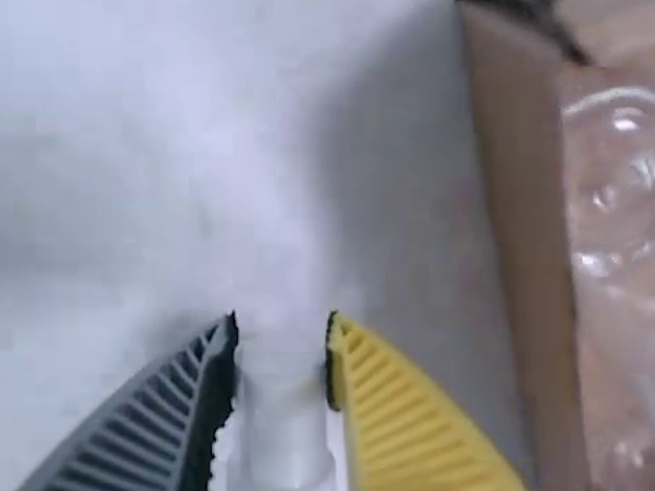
Give me the range from the camera to the spot at pixel (112, 320).
About 15.0 centimeters.
Any idea how far the spot at pixel (155, 136) is from the spot at pixel (450, 302)?
The distance is about 7.9 centimeters.
Work out how much farther the spot at pixel (78, 359) lies from the camera than the spot at pixel (308, 4) does.
The spot at pixel (78, 359) sits 3.0 centimeters further back.
Tell me how far into the scene the spot at pixel (450, 302) sits, measured from the camera.
It's 15.1 centimeters away.
Which is at less depth: the spot at pixel (222, 140) or the spot at pixel (551, 59)?
The spot at pixel (551, 59), I think.
